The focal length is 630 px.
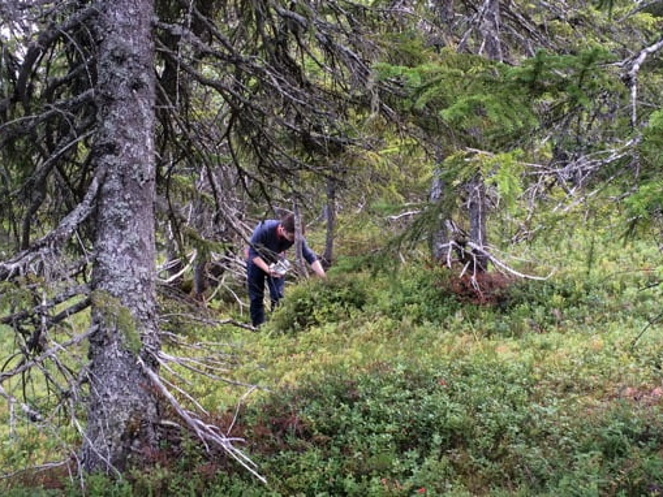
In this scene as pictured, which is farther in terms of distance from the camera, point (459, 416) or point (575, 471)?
point (459, 416)

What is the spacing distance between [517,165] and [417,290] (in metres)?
8.17

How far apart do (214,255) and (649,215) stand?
203 inches

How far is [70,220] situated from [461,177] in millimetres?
3251

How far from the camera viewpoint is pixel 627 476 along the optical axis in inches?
208

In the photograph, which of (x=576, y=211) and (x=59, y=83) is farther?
(x=59, y=83)

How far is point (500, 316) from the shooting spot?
10569 mm

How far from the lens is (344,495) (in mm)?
5781

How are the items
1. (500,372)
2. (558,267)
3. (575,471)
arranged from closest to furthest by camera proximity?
(575,471), (500,372), (558,267)

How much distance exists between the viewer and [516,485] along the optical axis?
5647 millimetres

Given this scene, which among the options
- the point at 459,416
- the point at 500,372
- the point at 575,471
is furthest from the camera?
the point at 500,372

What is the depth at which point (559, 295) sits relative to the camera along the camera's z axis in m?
11.0

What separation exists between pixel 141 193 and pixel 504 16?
5281 millimetres

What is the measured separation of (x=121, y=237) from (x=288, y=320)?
21.3 ft

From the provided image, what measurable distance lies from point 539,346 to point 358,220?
3528mm

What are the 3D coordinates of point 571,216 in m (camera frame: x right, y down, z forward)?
(1.52, -0.20, 3.91)

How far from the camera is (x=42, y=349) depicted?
5.41 meters

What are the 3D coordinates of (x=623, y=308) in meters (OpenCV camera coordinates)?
(4.93, 1.02, 10.33)

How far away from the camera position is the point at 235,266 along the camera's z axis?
10.2m

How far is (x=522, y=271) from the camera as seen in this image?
12.7m

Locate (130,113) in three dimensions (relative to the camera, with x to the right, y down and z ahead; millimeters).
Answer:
(-1696, -1149, 5577)

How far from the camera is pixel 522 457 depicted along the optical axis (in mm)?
5913
